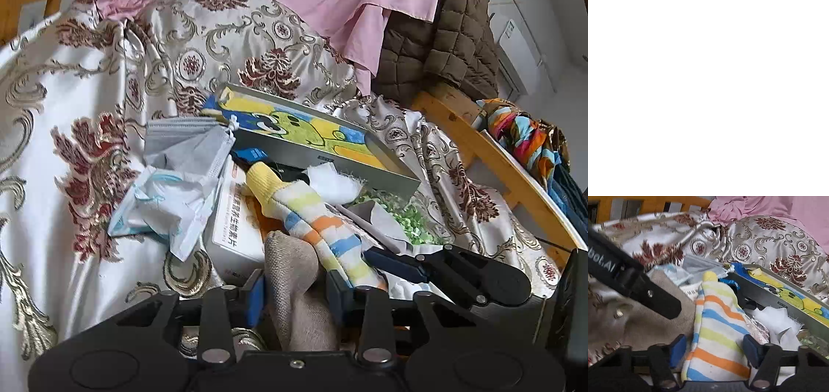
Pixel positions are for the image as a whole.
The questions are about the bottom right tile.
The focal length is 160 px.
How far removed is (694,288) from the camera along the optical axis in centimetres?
26.5

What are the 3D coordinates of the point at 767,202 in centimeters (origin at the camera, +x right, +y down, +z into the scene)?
(41.1, -65.1, 94.4)

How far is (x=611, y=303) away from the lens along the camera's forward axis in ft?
0.670

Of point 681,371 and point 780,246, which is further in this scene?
point 780,246

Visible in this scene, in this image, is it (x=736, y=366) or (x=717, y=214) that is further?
(x=717, y=214)

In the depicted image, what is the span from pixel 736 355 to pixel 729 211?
35.91 inches

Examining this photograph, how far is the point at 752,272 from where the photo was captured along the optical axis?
525 millimetres

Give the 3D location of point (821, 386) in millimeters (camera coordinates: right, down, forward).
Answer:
(44, 36, 43)

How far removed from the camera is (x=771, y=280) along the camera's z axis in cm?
52.8

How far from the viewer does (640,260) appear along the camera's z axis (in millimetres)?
294

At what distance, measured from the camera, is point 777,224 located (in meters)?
0.697

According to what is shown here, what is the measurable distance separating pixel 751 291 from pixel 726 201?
3.171 feet

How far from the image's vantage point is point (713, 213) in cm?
81.4

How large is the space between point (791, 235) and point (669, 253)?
0.595 meters

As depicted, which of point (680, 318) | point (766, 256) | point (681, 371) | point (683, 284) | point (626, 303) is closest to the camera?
point (681, 371)

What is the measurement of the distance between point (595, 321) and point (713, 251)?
425 millimetres

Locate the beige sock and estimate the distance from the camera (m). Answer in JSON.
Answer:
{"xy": [661, 328], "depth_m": 0.162}

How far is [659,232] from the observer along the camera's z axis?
0.376 meters
